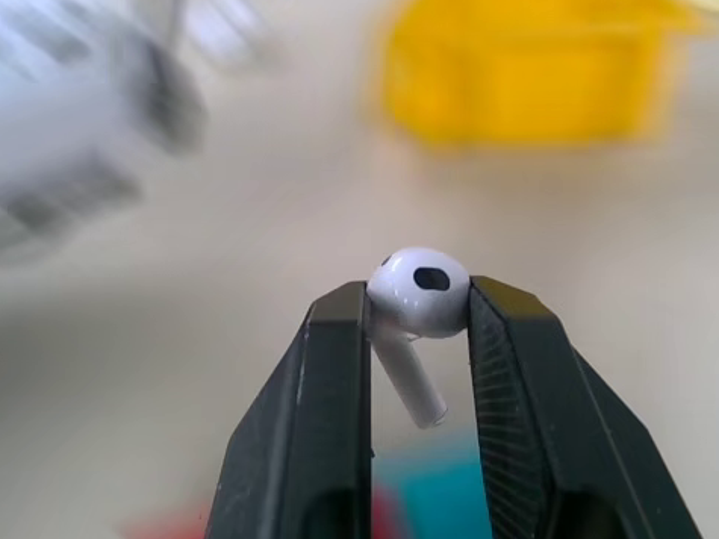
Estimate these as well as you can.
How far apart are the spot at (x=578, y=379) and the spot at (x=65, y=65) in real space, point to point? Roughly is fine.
About 11 centimeters apart.
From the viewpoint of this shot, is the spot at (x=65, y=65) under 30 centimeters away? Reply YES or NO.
YES
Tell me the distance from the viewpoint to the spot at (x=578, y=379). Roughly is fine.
The spot at (x=578, y=379) sits about 7 centimeters away.
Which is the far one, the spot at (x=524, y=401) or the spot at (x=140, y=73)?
The spot at (x=140, y=73) sits farther back.
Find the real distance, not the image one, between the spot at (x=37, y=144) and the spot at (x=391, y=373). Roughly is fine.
approx 9 centimeters
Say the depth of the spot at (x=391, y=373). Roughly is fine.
The depth is 11 centimeters.
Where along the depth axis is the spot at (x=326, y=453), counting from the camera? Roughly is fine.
It's roughly 6 centimeters from the lens.
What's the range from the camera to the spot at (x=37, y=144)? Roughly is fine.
Estimated at 12 centimeters.
